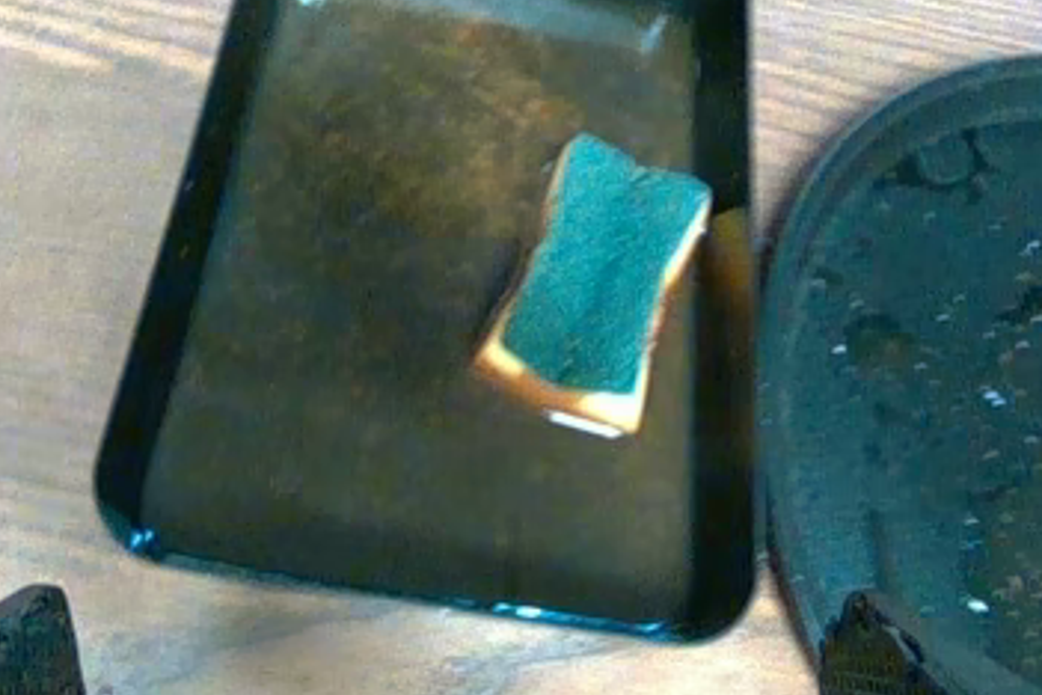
the sponge width, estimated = 5 centimetres
the sponge distance from viewpoint = 31 centimetres
